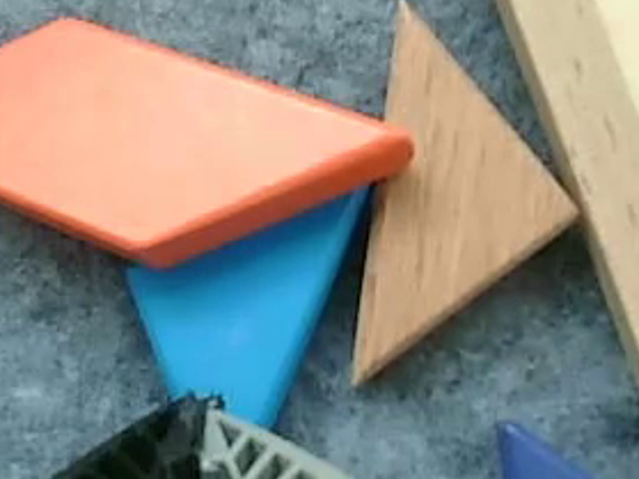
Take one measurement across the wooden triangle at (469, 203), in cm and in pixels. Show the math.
Physical size ≈ 2.2 cm
Opposite edges: (379, 192), (574, 217)
Apparent size = √((574 - 379)² + (217 - 192)²) = 197 px
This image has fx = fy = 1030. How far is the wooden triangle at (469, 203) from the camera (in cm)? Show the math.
Distance from the camera = focal length · physical size / apparent size = 1030 · 2.2 / 197 = 11.5 cm
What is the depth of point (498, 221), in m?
0.12
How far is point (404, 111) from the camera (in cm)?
12.3
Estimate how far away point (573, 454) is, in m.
0.13
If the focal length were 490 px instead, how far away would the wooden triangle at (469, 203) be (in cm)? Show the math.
Distance from the camera = focal length · physical size / apparent size = 490 · 2.2 / 197 = 5.5 cm
